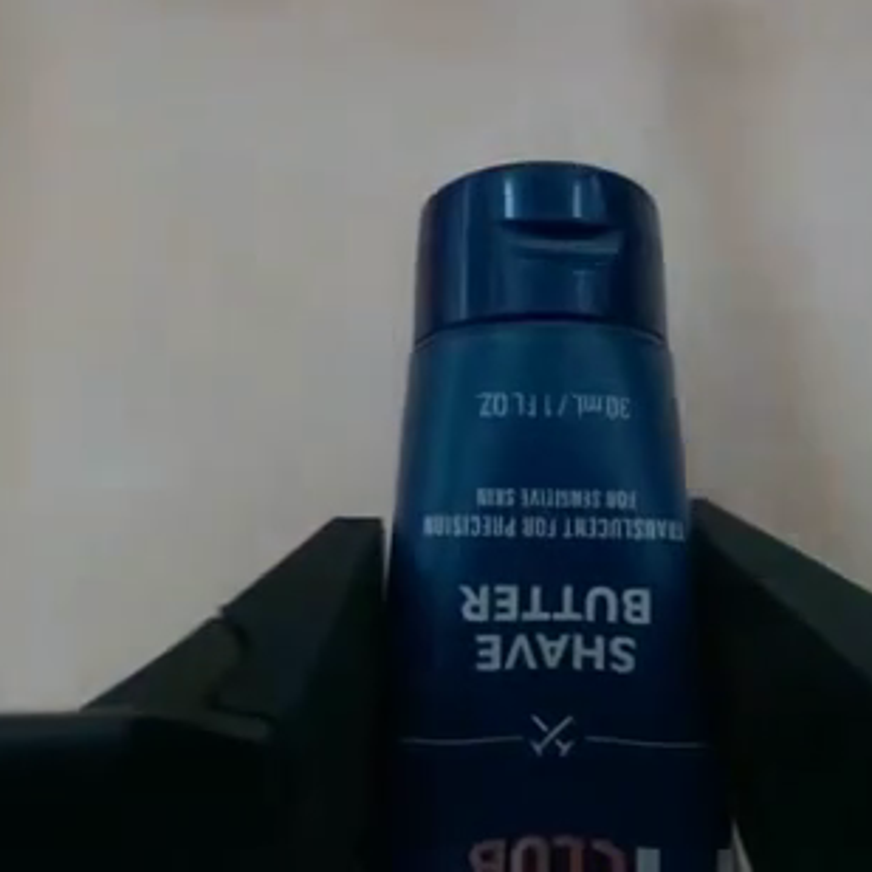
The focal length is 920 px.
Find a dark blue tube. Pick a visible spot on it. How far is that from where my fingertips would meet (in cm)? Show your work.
Where the fingertips would meet: at (529, 534), depth ≈ 11.0 cm
Dark blue tube: at (529, 560), depth ≈ 8.5 cm
Forward = object depth - fingertip depth = 8.5 - 11.0 = -2.5 cm
Right of the fingertips ≈ -0.2 cm
Down from the fingertips ≈ -0.2 cm
Total distance = sqrt(forward^2 + right^2 + down^2) = sqrt((-2.5)^2 + (-0.2)^2 + (-0.2)^2) = 2.5 cm
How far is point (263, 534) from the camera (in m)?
0.14
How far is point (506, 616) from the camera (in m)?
0.08
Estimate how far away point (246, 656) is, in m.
0.07
